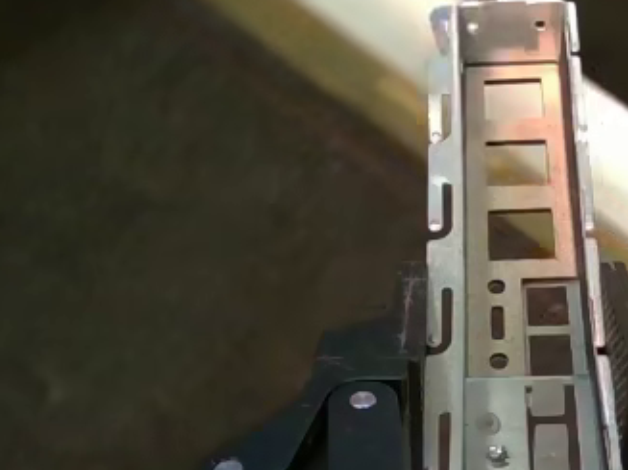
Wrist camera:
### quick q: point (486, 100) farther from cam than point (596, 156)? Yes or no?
no

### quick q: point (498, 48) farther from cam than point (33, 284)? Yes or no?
no

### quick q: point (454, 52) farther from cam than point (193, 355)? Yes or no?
no

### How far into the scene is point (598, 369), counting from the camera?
14.1 cm

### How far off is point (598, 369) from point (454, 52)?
8.0 cm

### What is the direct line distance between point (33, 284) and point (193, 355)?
6.4 cm

